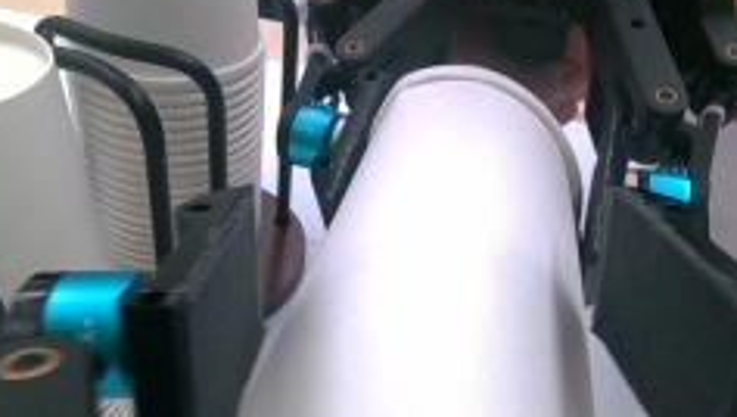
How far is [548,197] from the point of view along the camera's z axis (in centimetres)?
12.6

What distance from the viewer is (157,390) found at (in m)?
0.075

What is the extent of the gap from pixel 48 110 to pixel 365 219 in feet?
0.335

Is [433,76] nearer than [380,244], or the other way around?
[380,244]

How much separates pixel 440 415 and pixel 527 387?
0.045ft

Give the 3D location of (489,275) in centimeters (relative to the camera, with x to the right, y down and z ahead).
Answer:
(1.7, 0.9, 9.3)

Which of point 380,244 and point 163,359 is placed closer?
point 163,359

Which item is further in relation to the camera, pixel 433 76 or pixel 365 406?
pixel 433 76

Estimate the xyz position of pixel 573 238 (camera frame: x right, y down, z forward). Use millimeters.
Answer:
(39, 6, 127)

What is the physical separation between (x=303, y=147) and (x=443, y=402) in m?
0.101

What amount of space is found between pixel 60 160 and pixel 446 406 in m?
0.137

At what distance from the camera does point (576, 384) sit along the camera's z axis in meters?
0.089

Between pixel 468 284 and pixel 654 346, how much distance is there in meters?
0.027

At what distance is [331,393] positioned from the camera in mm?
76

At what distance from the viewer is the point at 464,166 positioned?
0.118 meters

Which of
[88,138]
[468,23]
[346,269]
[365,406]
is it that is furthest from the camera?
[88,138]

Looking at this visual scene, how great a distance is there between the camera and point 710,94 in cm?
16.5

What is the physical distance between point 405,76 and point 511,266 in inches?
3.82

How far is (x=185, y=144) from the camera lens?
0.228m

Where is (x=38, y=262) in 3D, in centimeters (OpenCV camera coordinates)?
(-8.5, 1.4, 17.4)

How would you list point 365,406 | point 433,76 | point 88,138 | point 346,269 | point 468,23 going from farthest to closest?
1. point 88,138
2. point 468,23
3. point 433,76
4. point 346,269
5. point 365,406

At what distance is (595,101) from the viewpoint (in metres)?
0.179

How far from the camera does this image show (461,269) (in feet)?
0.302
